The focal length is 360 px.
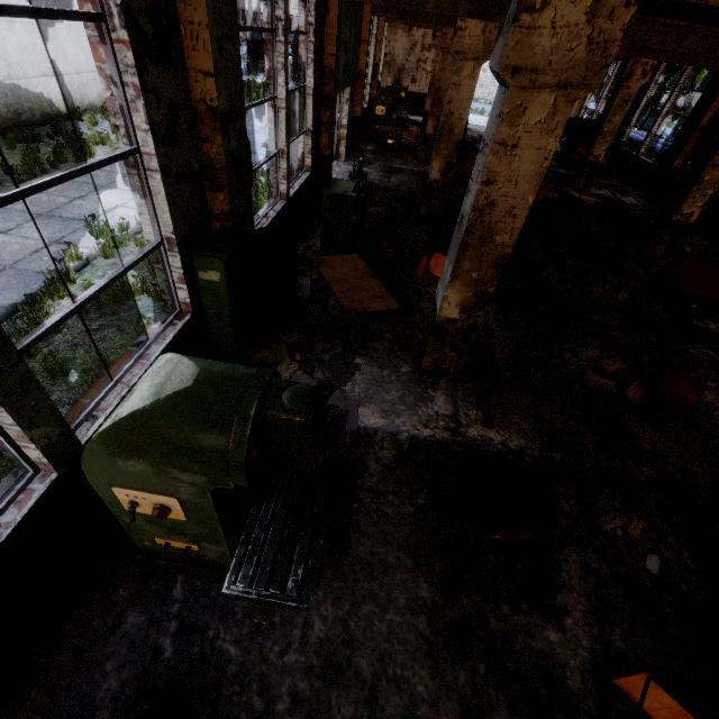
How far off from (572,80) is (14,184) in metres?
11.4

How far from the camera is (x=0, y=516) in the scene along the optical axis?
224 cm

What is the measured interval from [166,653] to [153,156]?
381cm

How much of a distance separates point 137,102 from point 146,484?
2.74 m

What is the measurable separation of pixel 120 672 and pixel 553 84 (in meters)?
5.46

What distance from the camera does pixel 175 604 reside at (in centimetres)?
284

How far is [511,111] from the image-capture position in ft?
9.91

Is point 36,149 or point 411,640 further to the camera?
point 36,149

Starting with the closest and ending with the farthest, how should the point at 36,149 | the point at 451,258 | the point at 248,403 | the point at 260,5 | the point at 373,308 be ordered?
the point at 248,403 → the point at 451,258 → the point at 373,308 → the point at 36,149 → the point at 260,5

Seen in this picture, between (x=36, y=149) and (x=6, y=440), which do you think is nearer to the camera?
(x=6, y=440)

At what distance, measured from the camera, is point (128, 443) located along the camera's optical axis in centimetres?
186

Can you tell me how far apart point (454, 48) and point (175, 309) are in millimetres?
7730

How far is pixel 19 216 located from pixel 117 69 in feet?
23.6

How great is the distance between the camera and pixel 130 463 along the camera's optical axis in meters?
1.97

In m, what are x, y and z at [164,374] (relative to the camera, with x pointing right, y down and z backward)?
(-1.09, 0.09, -2.02)

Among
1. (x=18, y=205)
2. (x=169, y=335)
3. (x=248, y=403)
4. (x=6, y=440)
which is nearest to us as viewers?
(x=248, y=403)

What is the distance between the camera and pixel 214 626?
109 inches

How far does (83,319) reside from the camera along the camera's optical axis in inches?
209

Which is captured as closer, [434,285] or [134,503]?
[134,503]

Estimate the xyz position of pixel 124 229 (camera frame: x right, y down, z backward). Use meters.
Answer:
(-4.57, -2.52, -6.98)

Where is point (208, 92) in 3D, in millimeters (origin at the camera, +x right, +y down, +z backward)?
(-1347, -2379, -3205)

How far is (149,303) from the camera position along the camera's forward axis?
576 cm

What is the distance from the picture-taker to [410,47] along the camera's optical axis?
2066 cm
